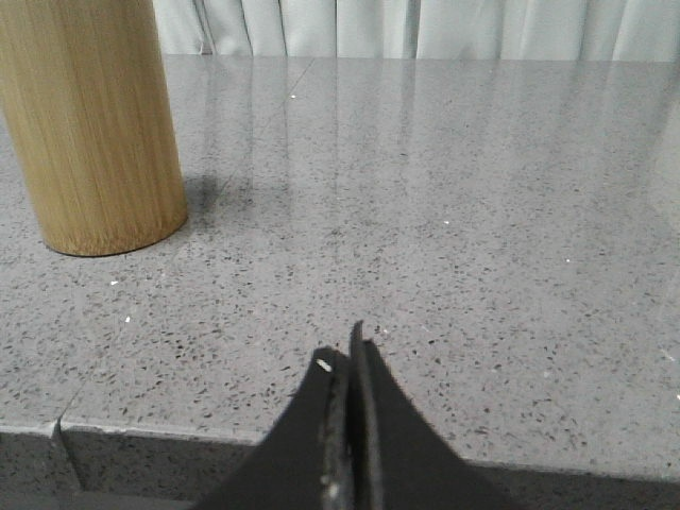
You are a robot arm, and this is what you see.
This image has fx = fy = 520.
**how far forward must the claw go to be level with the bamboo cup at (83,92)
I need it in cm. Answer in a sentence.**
Along where the gripper points, the separation between its tips and the bamboo cup at (83,92) is 15.3 cm.

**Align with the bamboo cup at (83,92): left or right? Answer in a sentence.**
With the gripper as reference, the bamboo cup at (83,92) sits to the left.

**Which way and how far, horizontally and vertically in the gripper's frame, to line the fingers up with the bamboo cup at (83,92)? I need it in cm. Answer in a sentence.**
In the gripper's own frame, pointing the fingers straight at the bamboo cup at (83,92) calls for a shift of 12.1 cm left and 5.0 cm up.

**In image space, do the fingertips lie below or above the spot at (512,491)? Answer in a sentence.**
In the picture, the fingertips are above the spot at (512,491).

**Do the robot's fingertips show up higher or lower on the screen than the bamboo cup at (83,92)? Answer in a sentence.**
In the 2D image, the robot's fingertips appear lower than the bamboo cup at (83,92).

